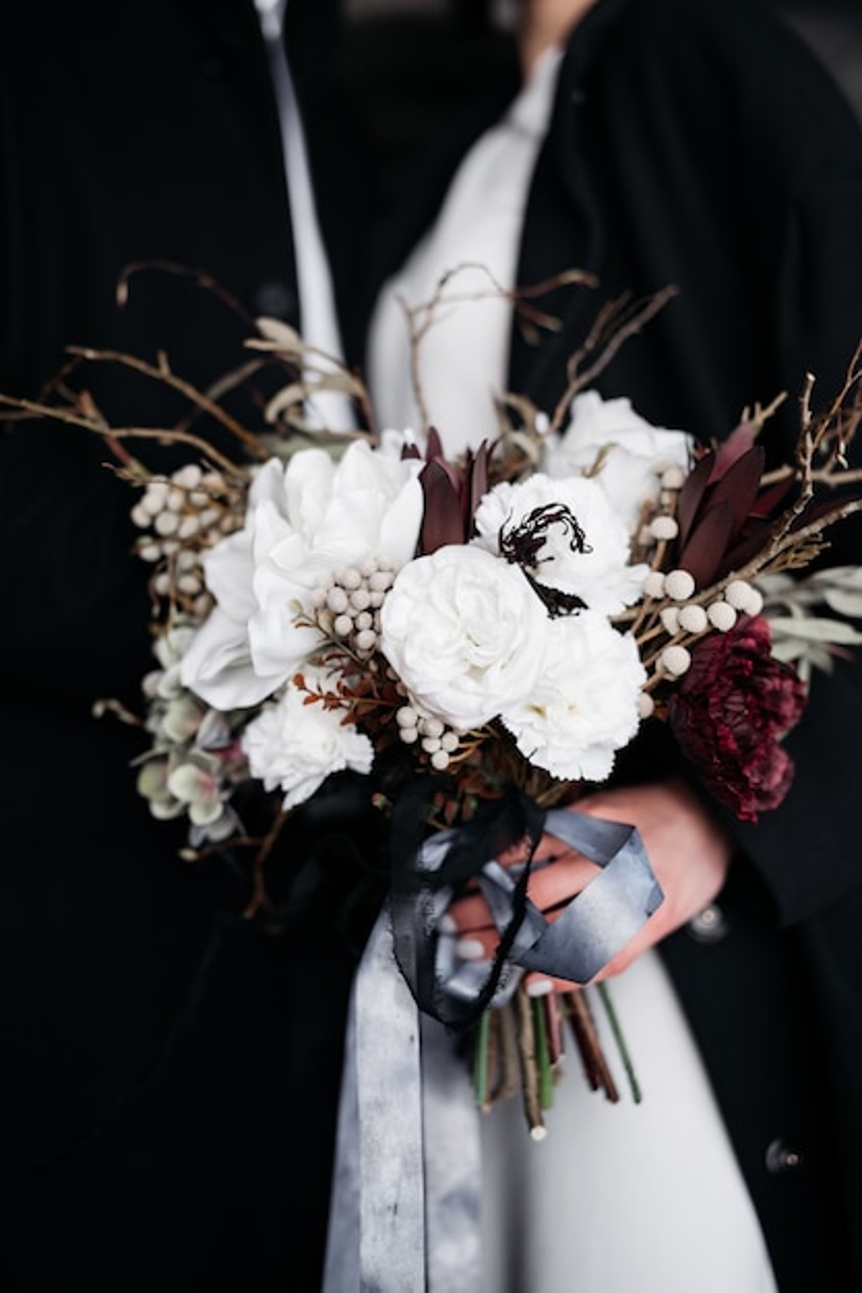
[request] Report the longest visible dimension of the white flower located at (294,562). Report lengths in cm. Answer in a sentence.
[reply] Tip to tip, the white flower located at (294,562) measures about 13.9 cm.
[request] Before I go further, how long is the burgundy flower located at (739,717) in cm? Answer in a sentence.
[reply] The physical length of the burgundy flower located at (739,717) comes to roughly 9.1 cm.
[request] Find the true width of the flower stem located at (621,1042). Report lengths in cm. Answer in a sentence.
[reply] The real-world width of the flower stem located at (621,1042) is close to 0.4 cm.
[request] Checking: how far is the dark red leaf located at (707,544) from my camera right now in cm? Answer in a sentence.
[reply] The dark red leaf located at (707,544) lies at roughly 74.6 cm from the camera.
